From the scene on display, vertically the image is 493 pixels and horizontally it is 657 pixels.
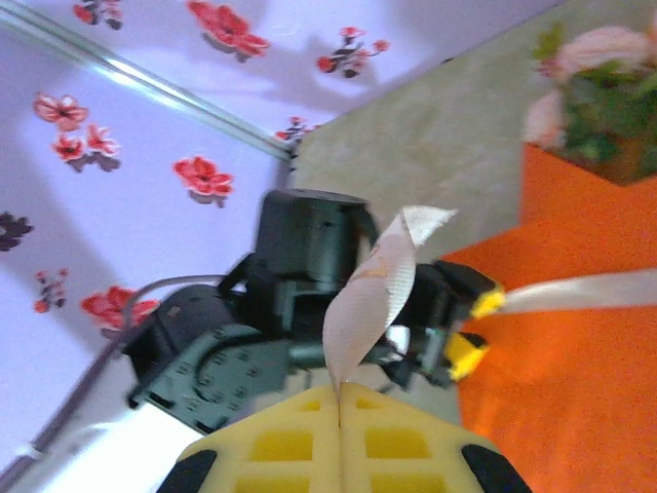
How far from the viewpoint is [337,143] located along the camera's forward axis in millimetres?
701

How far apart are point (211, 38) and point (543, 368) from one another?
595 mm

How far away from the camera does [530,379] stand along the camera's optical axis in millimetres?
338

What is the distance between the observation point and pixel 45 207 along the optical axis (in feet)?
1.942

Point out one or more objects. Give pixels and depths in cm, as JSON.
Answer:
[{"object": "ribbon", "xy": [364, 303], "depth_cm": 10.9}]

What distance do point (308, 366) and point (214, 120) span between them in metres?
0.639

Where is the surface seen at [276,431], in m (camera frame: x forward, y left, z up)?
(0.072, 0.010, -0.033)

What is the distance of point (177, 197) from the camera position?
2.361 feet

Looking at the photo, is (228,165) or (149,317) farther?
(228,165)

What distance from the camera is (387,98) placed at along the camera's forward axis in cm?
62.6

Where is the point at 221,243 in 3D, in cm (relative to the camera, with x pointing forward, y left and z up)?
(76.6, 21.1, 0.6)

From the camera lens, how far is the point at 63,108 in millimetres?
616

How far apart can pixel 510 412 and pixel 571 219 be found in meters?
0.173

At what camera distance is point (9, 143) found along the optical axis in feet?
1.874

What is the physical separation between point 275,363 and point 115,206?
1.809 ft

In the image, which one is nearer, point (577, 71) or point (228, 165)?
point (577, 71)

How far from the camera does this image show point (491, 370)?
0.362 meters

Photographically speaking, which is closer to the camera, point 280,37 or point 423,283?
point 423,283
